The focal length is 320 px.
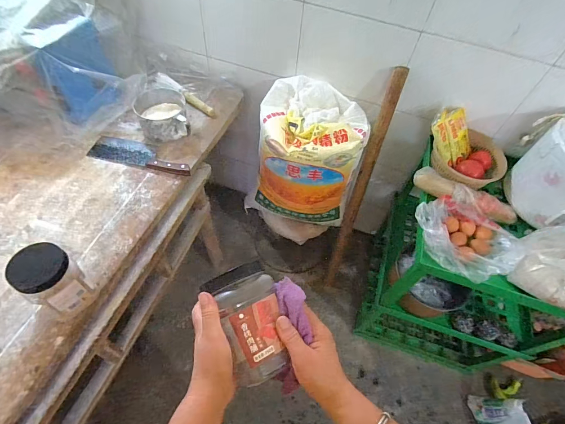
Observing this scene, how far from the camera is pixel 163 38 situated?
1118 millimetres

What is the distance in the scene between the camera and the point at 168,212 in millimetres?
874

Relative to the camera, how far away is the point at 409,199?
123.2cm

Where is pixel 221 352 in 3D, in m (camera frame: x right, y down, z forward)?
(-0.070, 0.160, 0.370)

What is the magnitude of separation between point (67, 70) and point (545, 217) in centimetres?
130.1

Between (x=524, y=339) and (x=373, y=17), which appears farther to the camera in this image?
(x=524, y=339)

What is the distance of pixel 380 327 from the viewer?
4.507 ft

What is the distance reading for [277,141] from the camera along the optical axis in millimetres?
1005

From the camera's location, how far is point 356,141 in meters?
0.989

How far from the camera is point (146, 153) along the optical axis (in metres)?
0.939

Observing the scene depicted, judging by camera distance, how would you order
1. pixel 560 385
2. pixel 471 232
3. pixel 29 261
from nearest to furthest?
pixel 29 261
pixel 471 232
pixel 560 385

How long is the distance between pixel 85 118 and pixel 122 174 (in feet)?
0.693

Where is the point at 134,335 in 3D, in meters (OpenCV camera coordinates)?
(-0.404, 0.337, 0.888)

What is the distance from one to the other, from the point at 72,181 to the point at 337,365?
83.2 centimetres

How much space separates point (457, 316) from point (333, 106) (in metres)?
0.797

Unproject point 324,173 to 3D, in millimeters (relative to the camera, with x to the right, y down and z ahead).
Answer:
(138, -126, 1058)

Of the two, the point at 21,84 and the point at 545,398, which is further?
the point at 545,398

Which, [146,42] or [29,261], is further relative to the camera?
[146,42]

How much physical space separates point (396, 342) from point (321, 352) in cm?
110.3

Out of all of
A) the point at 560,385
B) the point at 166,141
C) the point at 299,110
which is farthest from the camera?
the point at 560,385

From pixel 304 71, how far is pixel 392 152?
1.490ft

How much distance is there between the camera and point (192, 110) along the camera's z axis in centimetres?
105.0

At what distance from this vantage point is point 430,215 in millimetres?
817
